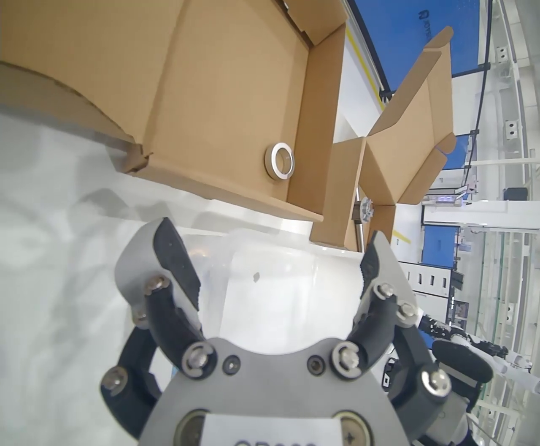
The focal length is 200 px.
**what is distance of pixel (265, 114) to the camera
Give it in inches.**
Roughly 10.7 in.

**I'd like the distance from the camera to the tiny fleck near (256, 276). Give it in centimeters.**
Roughly 28.2 cm.

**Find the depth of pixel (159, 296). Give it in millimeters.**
Roughly 76 mm.

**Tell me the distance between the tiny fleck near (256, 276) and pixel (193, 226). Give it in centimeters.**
Roughly 11.8 cm.

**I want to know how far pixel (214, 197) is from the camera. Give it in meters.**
Roughly 0.206 m.

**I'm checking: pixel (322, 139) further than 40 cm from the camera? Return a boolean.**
False

